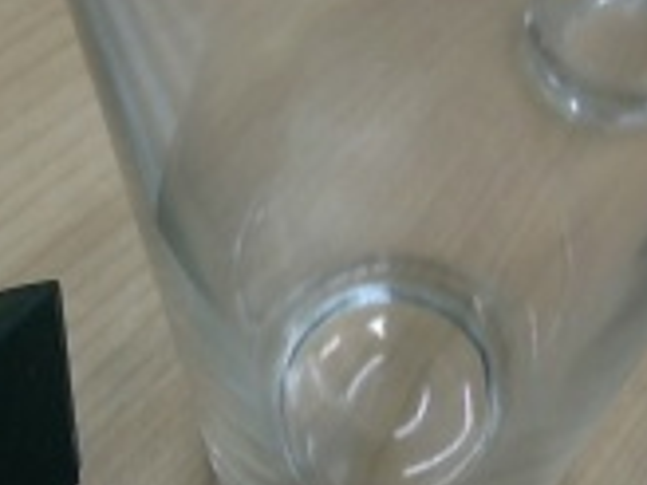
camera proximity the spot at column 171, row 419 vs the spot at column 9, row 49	spot at column 171, row 419
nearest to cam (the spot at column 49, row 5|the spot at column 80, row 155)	spot at column 80, row 155
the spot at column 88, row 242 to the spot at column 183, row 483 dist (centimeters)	5.2
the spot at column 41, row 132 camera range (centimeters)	18.0
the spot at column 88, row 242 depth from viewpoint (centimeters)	16.3
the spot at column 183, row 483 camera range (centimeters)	13.4
